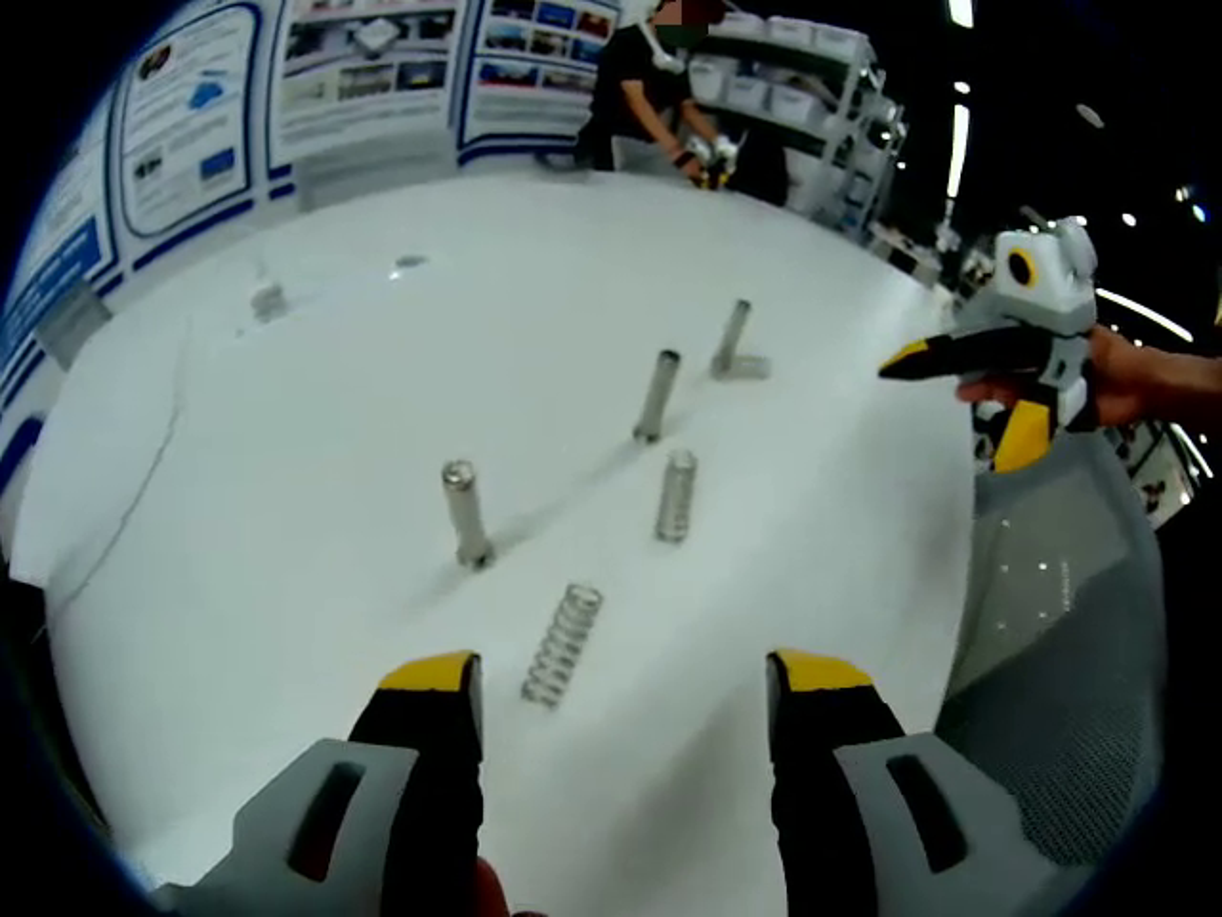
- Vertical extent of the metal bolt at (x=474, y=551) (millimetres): 58
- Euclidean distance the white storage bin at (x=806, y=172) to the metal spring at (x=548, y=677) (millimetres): 2645
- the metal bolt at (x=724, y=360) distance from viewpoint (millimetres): 306
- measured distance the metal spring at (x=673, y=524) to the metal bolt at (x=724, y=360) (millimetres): 169
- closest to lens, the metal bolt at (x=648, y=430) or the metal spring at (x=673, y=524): metal spring
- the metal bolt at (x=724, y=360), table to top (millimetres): 55
